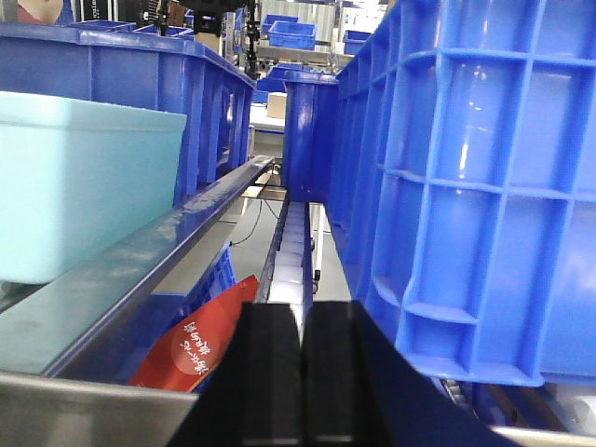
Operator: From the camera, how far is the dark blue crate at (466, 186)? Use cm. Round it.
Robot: About 19 cm
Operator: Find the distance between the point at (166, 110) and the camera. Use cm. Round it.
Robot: About 47 cm
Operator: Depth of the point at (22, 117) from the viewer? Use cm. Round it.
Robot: About 22 cm
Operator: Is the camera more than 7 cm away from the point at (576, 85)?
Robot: Yes
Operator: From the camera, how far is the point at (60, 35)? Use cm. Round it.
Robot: About 44 cm
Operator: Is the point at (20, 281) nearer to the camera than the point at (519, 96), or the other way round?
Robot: The point at (519, 96)
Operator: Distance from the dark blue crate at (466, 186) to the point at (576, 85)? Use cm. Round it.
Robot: About 6 cm
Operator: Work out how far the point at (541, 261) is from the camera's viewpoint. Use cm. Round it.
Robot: About 19 cm
